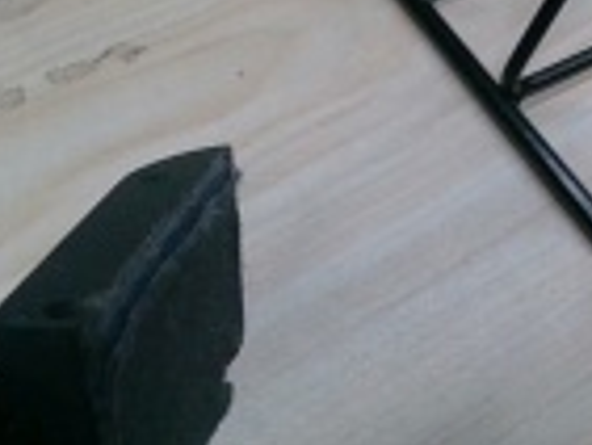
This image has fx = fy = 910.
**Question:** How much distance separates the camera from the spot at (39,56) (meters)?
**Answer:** 0.188 meters

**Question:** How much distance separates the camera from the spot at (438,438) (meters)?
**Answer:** 0.142 meters

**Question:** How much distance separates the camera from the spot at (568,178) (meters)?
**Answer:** 0.158 meters

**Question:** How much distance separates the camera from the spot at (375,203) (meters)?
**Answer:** 0.163 meters

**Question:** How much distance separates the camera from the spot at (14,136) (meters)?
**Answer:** 0.178 meters

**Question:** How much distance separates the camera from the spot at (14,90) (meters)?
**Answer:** 0.184 meters

